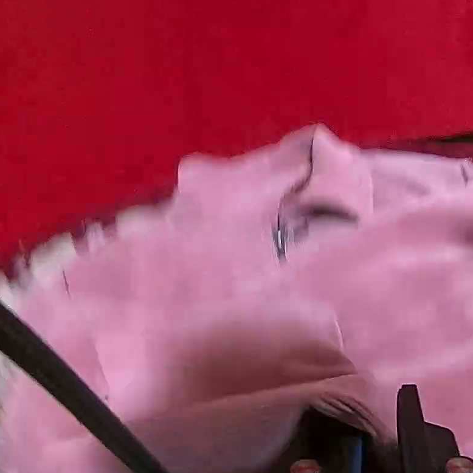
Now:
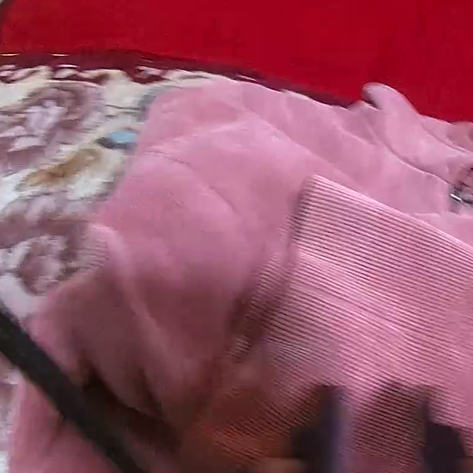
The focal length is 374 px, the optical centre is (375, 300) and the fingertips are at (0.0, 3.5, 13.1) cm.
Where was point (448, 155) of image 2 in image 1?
[263, 197]
